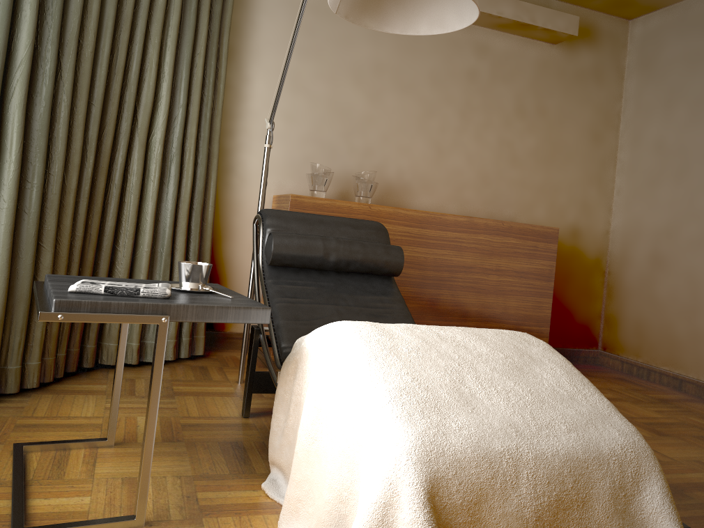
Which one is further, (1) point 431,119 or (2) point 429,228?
(1) point 431,119

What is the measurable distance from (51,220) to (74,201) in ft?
0.47

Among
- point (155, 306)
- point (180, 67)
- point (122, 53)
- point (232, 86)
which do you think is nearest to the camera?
point (155, 306)

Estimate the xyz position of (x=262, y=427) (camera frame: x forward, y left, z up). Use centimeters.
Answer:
(229, 32, -59)

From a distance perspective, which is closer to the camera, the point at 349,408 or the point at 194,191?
the point at 349,408

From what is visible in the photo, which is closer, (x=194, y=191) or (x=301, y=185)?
(x=194, y=191)

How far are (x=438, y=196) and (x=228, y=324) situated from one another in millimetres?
1513

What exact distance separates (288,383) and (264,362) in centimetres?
153

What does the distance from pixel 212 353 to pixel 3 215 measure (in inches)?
58.2

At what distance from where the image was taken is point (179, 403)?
2457 mm

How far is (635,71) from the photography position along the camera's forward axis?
13.9 feet

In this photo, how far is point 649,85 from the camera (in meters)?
4.12

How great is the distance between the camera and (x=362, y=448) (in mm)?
1259

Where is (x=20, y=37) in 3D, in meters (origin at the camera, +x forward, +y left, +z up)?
(2.12, 1.18, 0.80)

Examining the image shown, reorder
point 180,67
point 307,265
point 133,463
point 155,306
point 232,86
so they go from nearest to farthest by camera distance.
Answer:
point 155,306
point 133,463
point 307,265
point 180,67
point 232,86

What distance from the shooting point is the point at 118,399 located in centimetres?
195

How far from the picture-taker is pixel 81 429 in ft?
6.79

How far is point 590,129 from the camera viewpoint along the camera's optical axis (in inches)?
168

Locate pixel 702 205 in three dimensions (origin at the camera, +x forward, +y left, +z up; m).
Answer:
(3.70, -2.11, 0.35)

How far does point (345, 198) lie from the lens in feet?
12.1

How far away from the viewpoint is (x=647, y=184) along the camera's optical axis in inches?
161

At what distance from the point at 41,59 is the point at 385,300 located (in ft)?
5.20

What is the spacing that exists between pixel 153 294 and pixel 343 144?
2311mm
